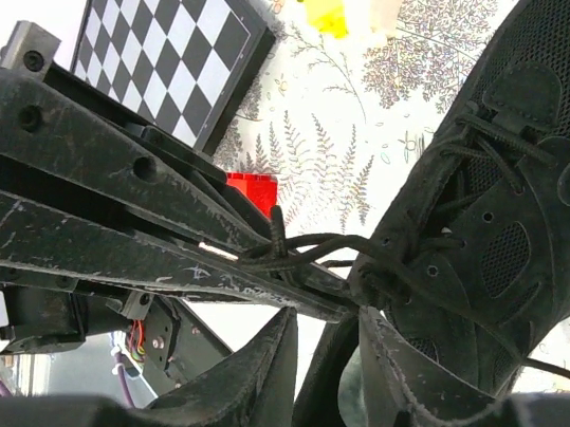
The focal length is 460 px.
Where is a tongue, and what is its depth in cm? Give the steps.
Pixel: (522, 95)
Endpoints: (482, 97), (561, 97)
Apparent size = 561 − 482 = 79 px
Actual size ≈ 2.9 cm
Depth = focal length × actual size ÷ apparent size = 460 × 2.9 ÷ 79 = 16.9 cm
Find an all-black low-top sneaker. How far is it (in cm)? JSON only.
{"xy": [554, 174], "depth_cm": 17.3}
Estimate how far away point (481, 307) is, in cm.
18.5
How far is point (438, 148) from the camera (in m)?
0.197
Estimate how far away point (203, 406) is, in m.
0.070
